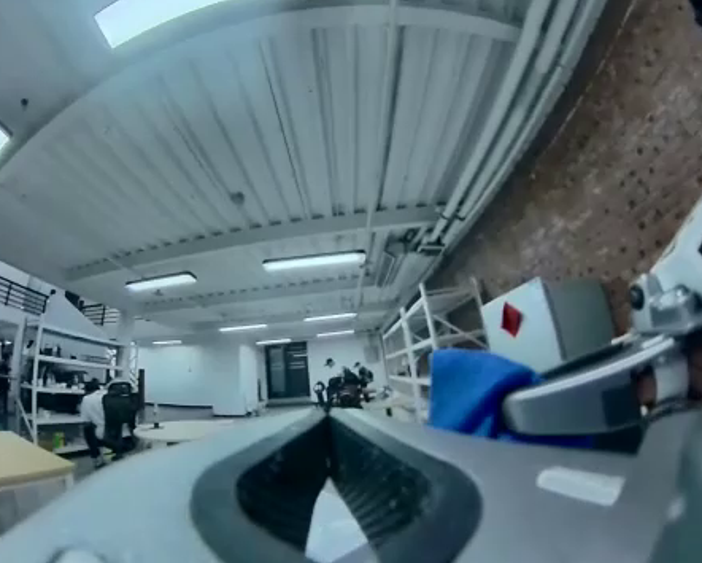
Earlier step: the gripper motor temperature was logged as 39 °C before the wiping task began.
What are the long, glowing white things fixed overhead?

Ceiling lights

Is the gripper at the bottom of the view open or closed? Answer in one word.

Closed

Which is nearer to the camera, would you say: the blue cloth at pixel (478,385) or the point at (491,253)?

The blue cloth at pixel (478,385)

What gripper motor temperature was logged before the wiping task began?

The gripper motor temperature was logged as 39 °C.

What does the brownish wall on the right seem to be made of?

Brick

